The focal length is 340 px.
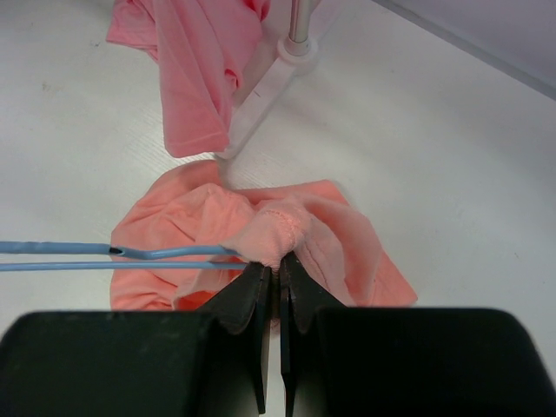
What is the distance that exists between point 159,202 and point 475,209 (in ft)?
1.327

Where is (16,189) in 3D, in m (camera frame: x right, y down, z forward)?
(-0.322, -0.022, 0.421)

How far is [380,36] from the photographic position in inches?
19.82

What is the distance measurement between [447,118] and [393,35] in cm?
15.0

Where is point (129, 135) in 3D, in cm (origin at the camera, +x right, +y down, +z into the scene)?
(-19.1, -9.3, 44.5)

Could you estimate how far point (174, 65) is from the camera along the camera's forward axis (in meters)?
0.245

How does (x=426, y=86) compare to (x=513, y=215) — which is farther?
(x=426, y=86)

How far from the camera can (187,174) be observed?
1.342 feet

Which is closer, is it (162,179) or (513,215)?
(162,179)

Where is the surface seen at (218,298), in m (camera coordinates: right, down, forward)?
(-0.015, 0.024, 0.089)

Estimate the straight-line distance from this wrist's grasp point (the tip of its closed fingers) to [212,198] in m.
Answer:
0.215

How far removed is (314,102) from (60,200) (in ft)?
1.159

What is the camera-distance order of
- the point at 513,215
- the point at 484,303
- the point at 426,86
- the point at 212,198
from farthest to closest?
the point at 426,86 → the point at 513,215 → the point at 484,303 → the point at 212,198

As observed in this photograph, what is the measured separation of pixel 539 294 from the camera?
43.3cm

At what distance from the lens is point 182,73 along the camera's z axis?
25.2cm

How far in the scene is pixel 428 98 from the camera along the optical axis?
0.485 metres

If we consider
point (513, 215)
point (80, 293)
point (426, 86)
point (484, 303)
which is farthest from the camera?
point (426, 86)

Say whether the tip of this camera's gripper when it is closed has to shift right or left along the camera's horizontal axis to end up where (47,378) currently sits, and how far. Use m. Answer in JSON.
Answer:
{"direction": "left", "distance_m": 0.020}

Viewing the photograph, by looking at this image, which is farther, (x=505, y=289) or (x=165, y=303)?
(x=505, y=289)

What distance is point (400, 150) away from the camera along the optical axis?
46.4 centimetres

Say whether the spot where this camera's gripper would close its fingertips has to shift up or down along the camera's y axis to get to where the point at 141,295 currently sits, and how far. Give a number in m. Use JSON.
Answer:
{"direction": "down", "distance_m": 0.073}

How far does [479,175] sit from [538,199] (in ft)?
0.279

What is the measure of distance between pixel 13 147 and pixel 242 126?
294 millimetres

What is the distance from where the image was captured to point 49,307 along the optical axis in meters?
0.394

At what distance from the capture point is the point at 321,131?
1.521 feet

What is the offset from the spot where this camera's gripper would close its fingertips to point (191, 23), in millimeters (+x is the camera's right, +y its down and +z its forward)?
(-56, -144, 79)

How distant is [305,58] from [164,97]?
247 mm
